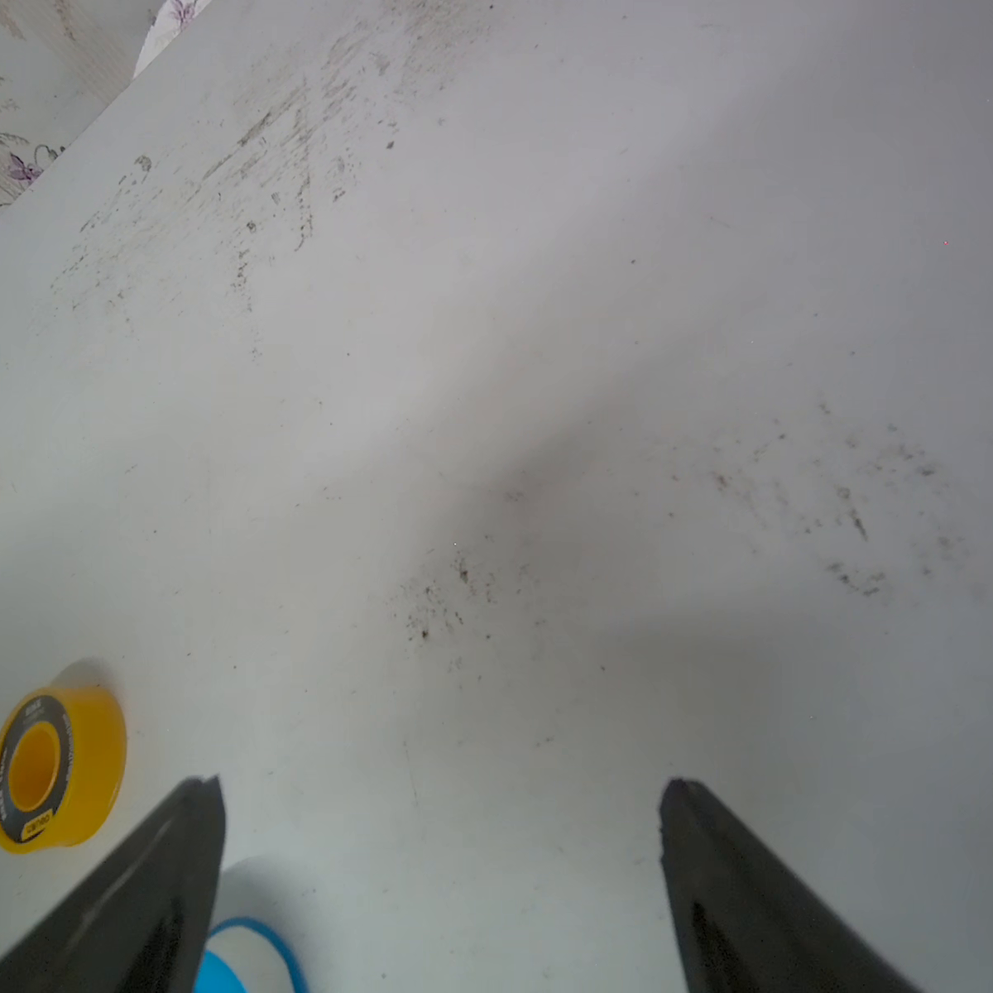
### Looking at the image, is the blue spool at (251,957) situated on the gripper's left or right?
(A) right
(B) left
(B)

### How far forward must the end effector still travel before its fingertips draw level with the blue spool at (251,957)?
0.024 m

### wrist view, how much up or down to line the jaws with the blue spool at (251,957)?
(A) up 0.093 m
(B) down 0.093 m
(B)

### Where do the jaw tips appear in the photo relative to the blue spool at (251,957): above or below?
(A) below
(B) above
(B)

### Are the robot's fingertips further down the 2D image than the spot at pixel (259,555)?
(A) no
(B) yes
(B)

